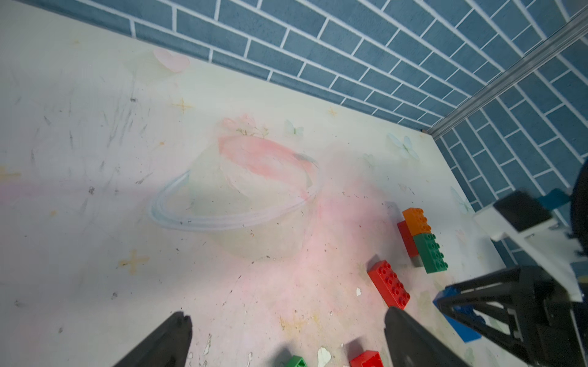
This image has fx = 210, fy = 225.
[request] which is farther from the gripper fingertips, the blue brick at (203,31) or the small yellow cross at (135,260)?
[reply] blue brick
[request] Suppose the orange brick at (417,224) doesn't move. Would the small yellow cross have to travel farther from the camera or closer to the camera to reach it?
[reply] farther
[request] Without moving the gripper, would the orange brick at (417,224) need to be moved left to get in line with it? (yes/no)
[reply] yes
